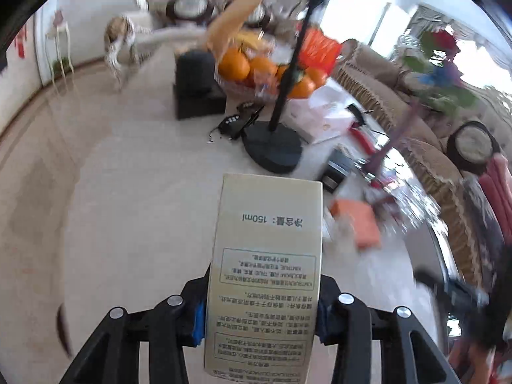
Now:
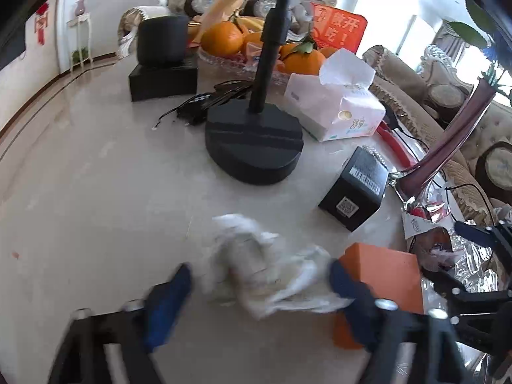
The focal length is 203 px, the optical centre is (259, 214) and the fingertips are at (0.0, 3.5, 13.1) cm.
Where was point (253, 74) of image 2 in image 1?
[262, 99]
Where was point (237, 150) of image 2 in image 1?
[270, 156]
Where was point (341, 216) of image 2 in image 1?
[328, 187]
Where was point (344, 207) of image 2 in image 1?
[328, 182]
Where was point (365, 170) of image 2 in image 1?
[338, 162]
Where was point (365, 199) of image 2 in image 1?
[339, 178]
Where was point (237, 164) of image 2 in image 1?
[271, 164]
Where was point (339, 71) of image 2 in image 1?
[321, 96]
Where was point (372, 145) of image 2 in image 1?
[344, 141]
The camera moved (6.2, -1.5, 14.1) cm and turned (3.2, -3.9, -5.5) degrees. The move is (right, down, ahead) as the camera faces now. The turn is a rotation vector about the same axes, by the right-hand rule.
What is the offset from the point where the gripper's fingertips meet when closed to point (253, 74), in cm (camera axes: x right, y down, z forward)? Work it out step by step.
Same point in image 1: (262, 99)
Lens distortion: too large to triangulate
Depth ≈ 24.3 cm
Right of the camera ≈ -0.8 cm
Down from the camera ≈ -20.3 cm
Offset = (right, down, depth) - fingertips = (-0.8, -20.3, 24.3) - (0.0, 3.5, 13.1) = (-0.8, -23.8, 11.2) cm
Between the fingers? no
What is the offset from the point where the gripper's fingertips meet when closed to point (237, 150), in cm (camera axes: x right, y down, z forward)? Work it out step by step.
Same point in image 1: (270, 156)
Lens distortion: small
Without the rotation = (270, 156) rotated by (-3.2, 3.9, 5.5) degrees = (289, 170)
Parallax in x = 289 - 237 = 52 px
Pixels from centre = 289 - 259 = 30 px
Depth = (focal length · move right - pixels from centre · move ahead) / parallax = (203 · 6.2 - 30 · 14.1) / 52 = (1258.6 - 423) / 52 = 835.6 / 52 = 16.1 cm
Right of the camera ≈ -1.8 cm
Down from the camera ≈ -5.3 cm
Offset = (right, down, depth) - fingertips = (-1.8, -5.3, 16.1) - (0.0, 3.5, 13.1) = (-1.8, -8.8, 3.0) cm
Between the fingers? no
